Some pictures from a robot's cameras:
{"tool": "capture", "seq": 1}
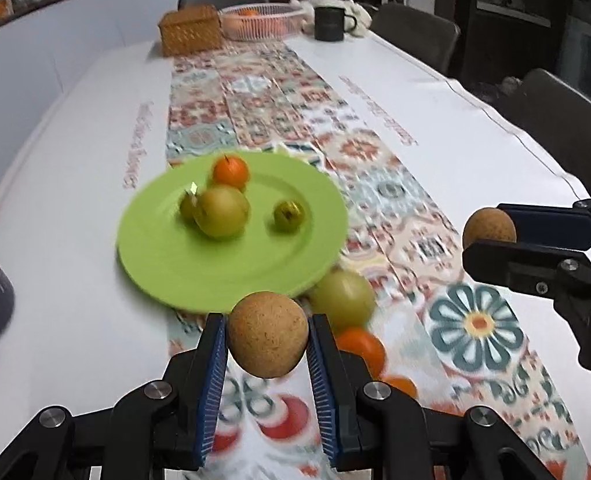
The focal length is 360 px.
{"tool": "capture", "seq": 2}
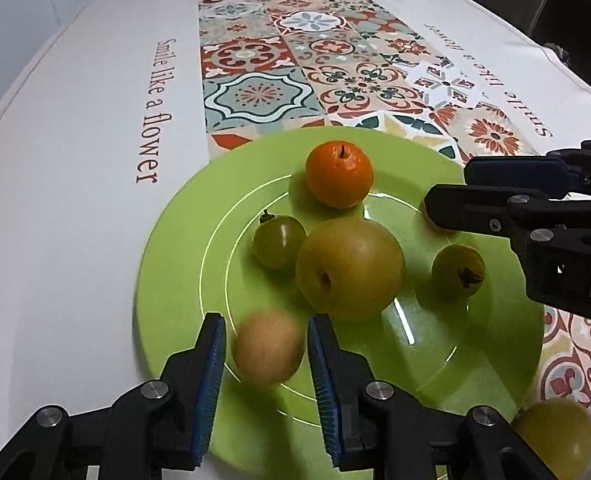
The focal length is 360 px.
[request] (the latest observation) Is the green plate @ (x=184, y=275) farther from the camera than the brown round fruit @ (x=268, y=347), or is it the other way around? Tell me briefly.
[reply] The green plate, I'd say.
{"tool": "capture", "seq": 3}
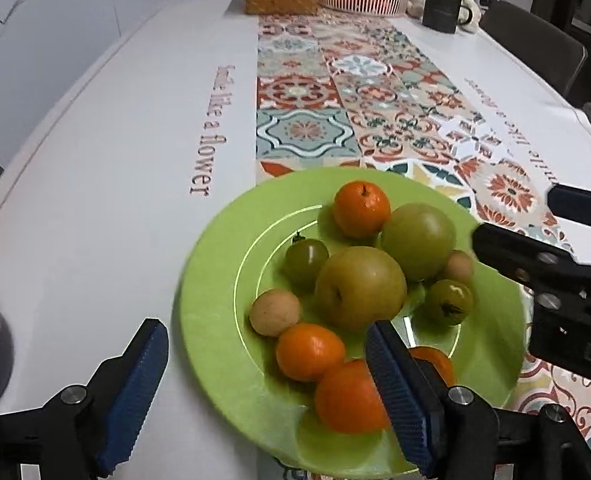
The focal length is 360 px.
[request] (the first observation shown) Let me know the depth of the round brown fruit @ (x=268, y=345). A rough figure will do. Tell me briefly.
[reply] Roughly 11cm from the viewpoint.
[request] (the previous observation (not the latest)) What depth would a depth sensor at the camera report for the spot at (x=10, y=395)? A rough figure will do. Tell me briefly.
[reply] 14cm or so.
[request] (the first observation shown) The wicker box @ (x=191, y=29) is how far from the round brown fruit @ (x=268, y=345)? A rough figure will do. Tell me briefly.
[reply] ~90cm
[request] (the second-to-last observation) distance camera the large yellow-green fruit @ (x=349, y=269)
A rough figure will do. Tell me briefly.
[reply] Approximately 14cm.
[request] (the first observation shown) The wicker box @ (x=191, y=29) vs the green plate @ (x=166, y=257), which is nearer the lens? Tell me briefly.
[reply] The green plate is closest.
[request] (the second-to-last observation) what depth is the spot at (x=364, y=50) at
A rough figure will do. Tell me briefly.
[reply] Close to 37cm.
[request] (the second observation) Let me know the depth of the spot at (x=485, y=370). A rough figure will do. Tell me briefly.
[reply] 15cm from the camera.
